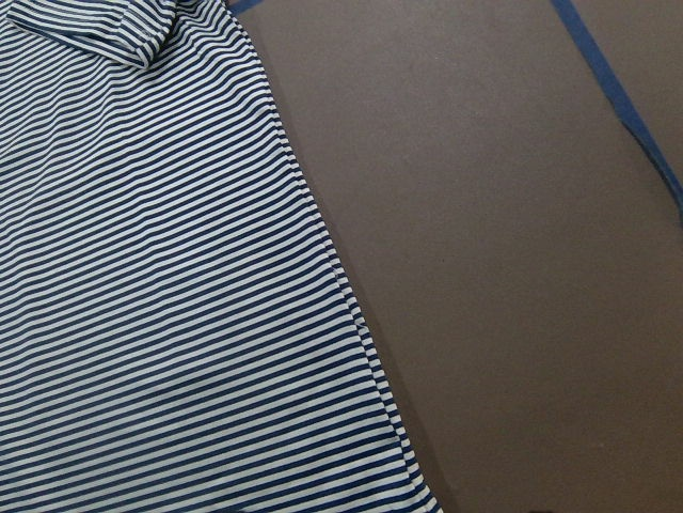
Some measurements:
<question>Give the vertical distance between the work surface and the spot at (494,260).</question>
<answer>~0 mm</answer>
